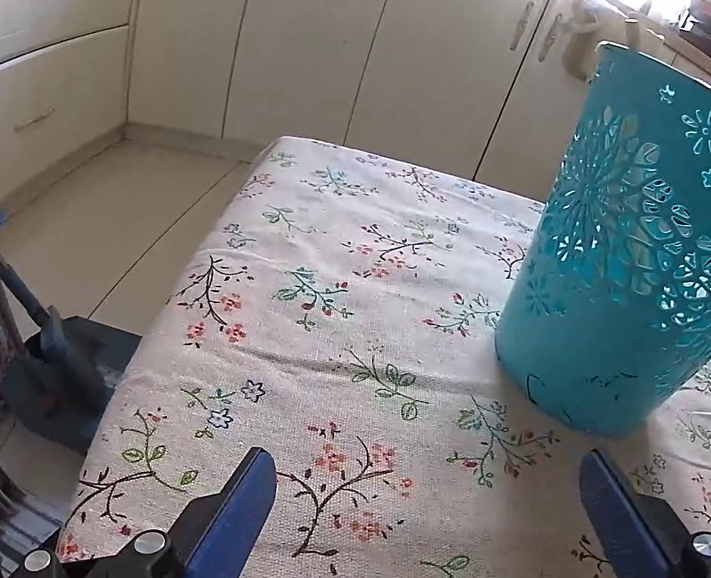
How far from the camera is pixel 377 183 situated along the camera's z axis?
336 millimetres

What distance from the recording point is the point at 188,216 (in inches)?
40.67

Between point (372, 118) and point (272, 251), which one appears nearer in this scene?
point (272, 251)

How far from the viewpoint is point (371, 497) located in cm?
14.0

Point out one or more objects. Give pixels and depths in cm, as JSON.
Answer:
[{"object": "teal perforated plastic basket", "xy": [657, 271], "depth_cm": 13.0}, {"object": "floral-print tablecloth", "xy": [357, 414], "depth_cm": 16.8}, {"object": "floral tablecloth", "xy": [315, 314], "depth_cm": 20.7}]

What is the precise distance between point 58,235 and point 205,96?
578mm

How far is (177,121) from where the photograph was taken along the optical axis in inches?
48.47

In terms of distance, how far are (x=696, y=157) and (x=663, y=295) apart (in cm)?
5.4

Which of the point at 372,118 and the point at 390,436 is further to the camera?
the point at 372,118

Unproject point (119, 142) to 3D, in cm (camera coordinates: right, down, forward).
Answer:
(-80.4, -50.1, 127.0)

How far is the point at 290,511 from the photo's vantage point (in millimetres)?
130

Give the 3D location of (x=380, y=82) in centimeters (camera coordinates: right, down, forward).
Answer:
(4.9, -54.5, 107.0)

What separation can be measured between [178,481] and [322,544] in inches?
2.04

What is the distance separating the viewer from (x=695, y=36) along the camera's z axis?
1.006 meters

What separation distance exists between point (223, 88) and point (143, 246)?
539 millimetres

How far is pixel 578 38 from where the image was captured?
837mm

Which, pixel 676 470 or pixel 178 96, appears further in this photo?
pixel 178 96

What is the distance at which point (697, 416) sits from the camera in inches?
8.19
